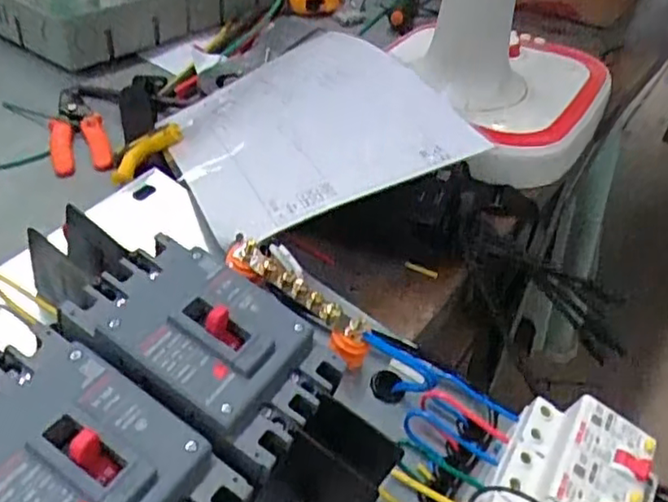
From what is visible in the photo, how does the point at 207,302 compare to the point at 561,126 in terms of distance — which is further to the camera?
the point at 561,126

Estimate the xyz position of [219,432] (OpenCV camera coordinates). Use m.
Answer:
(-0.052, 0.083, 0.295)

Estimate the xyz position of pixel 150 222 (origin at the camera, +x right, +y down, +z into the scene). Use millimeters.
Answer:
(-128, -20, 449)

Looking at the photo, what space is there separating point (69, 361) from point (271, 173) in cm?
21.1

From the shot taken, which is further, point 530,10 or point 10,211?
point 530,10

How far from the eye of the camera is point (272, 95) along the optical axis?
554 millimetres

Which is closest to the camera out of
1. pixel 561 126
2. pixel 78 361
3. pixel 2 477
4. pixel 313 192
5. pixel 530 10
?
pixel 2 477

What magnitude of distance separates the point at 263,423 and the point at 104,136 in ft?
1.346

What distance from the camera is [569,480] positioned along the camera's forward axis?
318mm

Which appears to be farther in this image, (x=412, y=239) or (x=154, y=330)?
(x=412, y=239)

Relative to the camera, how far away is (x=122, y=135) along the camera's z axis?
2.012ft

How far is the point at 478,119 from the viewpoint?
596 mm

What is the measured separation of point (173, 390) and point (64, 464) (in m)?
0.056

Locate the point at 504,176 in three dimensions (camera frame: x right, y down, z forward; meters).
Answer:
(0.160, -0.070, 0.604)

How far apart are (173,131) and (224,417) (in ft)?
1.090

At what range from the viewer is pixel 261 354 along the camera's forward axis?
1.034 feet

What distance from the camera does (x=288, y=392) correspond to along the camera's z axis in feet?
1.066

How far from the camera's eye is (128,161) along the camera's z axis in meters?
0.564

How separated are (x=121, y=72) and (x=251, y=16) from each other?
19.5 centimetres

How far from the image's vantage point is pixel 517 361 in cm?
129.8

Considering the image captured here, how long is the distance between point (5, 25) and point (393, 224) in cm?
57.5

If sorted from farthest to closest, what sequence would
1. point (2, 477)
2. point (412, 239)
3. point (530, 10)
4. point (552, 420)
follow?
point (530, 10)
point (412, 239)
point (552, 420)
point (2, 477)

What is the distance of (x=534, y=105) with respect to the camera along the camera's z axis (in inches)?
26.15
